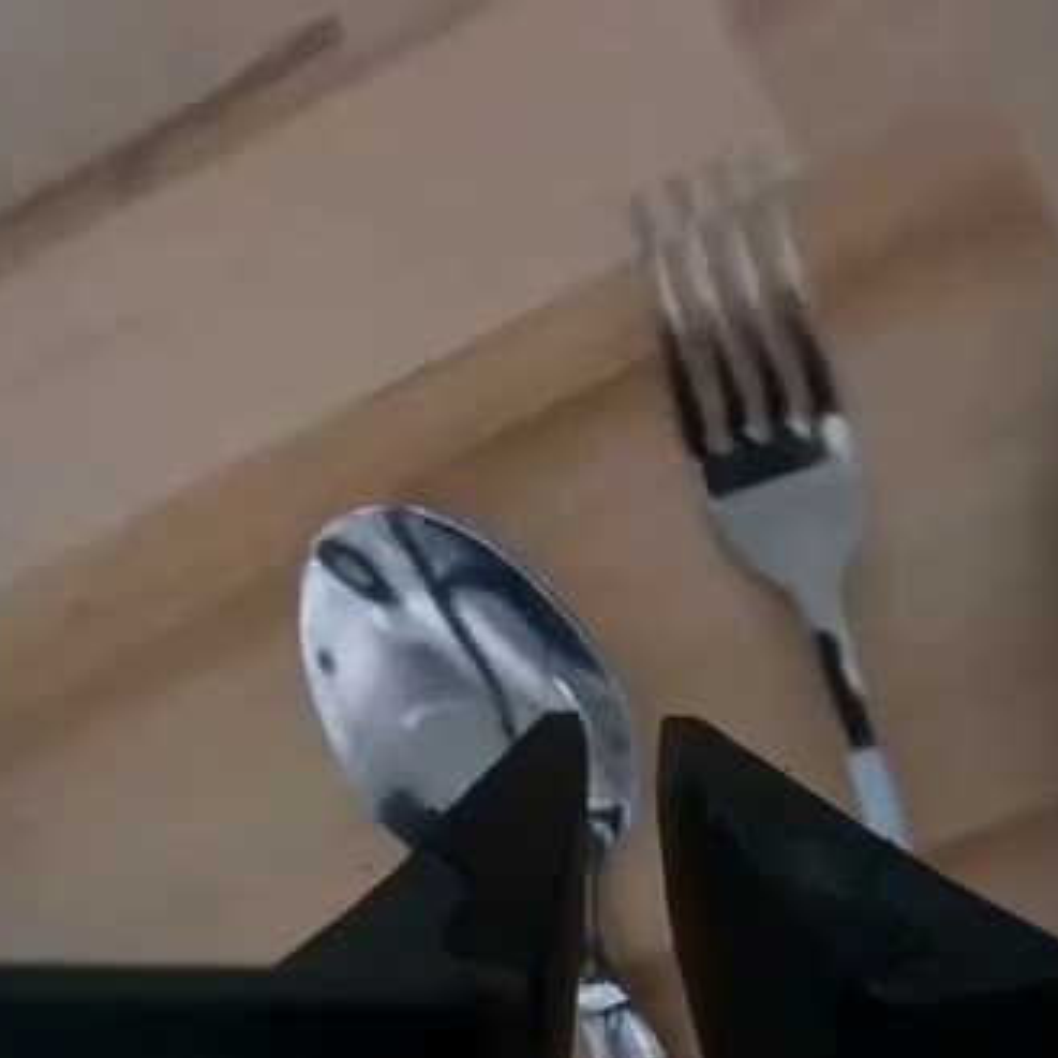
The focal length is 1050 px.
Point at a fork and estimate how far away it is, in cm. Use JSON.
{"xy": [744, 358], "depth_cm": 14.6}
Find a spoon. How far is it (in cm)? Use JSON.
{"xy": [445, 644], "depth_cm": 13.5}
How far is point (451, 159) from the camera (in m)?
0.15
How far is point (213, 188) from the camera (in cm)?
15.8
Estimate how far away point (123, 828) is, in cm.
16.8
